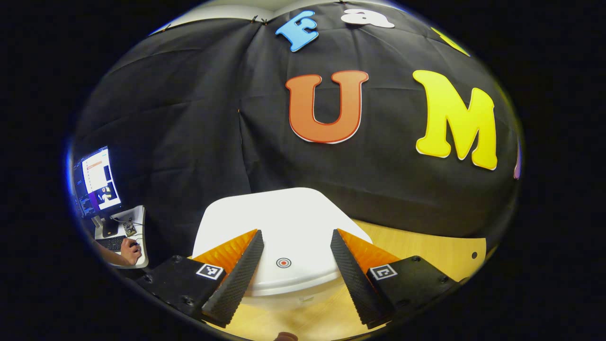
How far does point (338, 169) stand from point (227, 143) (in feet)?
1.767

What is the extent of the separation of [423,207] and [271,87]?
779mm

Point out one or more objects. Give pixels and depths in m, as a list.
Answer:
- bin lid (284, 227): 0.171 m

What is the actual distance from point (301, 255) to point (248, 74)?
84.9cm

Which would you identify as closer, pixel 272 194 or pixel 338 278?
pixel 338 278

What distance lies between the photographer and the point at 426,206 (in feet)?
1.140

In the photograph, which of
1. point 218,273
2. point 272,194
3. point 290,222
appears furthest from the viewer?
point 272,194

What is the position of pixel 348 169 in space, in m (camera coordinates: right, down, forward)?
(0.150, -0.017, 0.468)

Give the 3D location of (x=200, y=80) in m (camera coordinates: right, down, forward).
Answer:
(-0.505, -0.530, 0.486)

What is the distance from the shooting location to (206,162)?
0.632m

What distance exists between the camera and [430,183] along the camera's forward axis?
1.063ft

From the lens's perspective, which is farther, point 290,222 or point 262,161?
point 262,161

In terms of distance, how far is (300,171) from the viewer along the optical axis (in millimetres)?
575

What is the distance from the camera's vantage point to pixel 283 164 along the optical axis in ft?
2.012

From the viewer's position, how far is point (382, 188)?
419 millimetres

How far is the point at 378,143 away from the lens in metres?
0.392

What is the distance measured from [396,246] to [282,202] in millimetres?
455

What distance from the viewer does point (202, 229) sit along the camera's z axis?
151 mm
